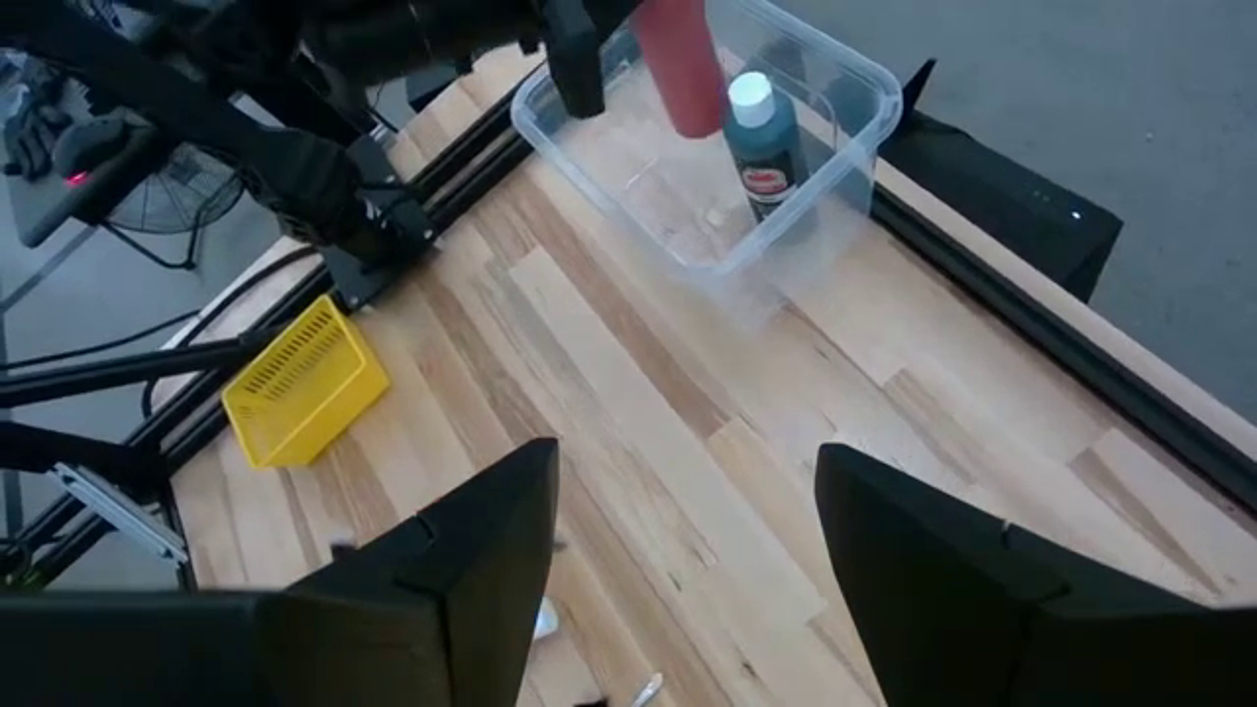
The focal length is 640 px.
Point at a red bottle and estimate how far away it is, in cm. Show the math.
Pixel: (700, 107)
Edges: (652, 74), (715, 58)
Size in pixels = √((715 − 652)² + (74 − 58)²) = 65 px
Actual size ≈ 4.4 cm
Distance from the camera = focal length × actual size / size in pixels = 640 × 4.4 / 65 = 43.3 cm
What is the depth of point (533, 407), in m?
0.582
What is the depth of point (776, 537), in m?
0.470
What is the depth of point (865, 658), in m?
0.424
